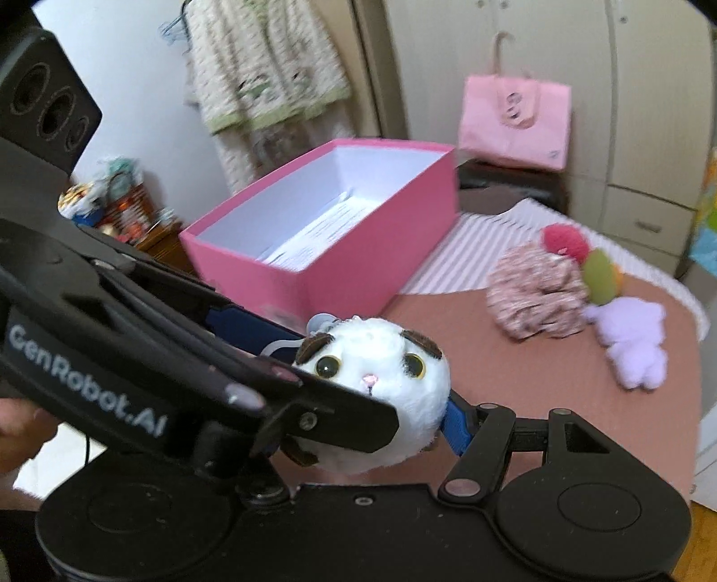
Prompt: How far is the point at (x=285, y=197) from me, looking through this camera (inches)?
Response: 17.3 in

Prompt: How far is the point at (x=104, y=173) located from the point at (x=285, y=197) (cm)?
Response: 119.9 cm

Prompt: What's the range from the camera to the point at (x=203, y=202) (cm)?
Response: 149.5 cm

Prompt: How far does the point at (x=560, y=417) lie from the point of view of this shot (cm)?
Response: 7.9 cm

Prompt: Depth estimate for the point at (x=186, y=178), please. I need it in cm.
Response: 136.7 cm

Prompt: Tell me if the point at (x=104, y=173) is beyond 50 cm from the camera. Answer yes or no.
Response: yes

